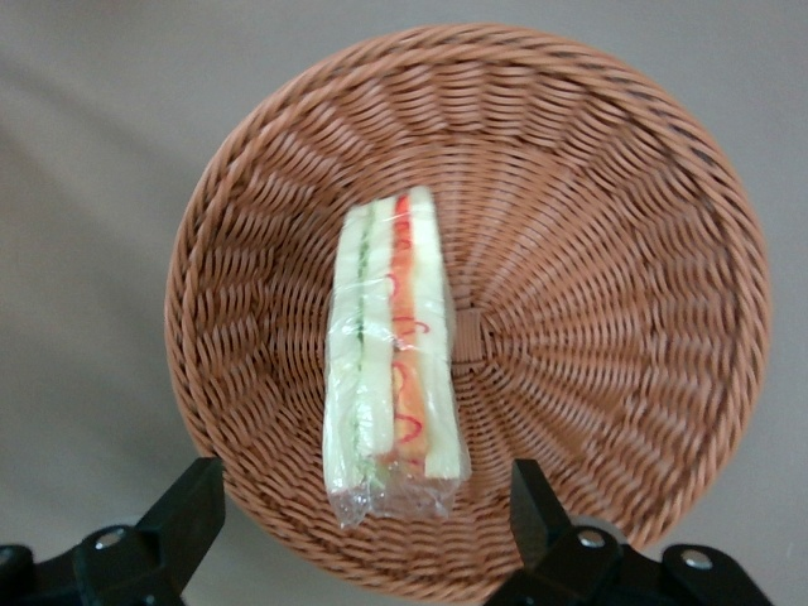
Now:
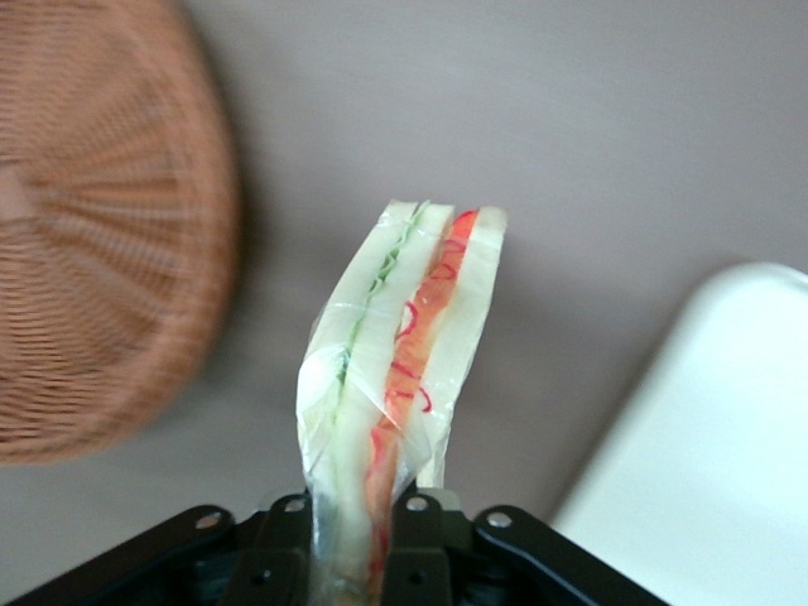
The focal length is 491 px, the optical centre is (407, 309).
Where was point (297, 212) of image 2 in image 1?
hidden
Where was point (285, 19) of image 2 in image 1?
[784, 235]
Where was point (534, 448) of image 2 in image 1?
out of view
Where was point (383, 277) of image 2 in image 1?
moved
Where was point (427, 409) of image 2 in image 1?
moved
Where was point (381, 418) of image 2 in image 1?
moved
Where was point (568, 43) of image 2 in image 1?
out of view
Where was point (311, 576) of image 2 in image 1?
on the gripper
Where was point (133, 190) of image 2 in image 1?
[593, 355]
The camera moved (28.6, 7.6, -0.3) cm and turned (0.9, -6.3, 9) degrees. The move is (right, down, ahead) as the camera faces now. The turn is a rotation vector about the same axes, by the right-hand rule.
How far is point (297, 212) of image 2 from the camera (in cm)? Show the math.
Match in image 1: hidden, so can't triangulate
Depth ≈ 26.9 cm
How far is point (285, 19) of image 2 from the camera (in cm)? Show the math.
Match in image 1: (784, 235)
Lens distortion: small
With the camera's turn undone = (784, 235) rotated by (-0.9, 6.3, -9) degrees = (858, 168)
Shift in x = 858 - 285 = 573 px
Pixels from centre = 858 - 407 = 451 px
Depth = (focal length * move right - pixels from centre * move ahead) / shift = (491 * 28.6 - 451 * (-0.3)) / 573 = (14042.6 - (-135.3)) / 573 = 14177.9 / 573 = 24.7 cm
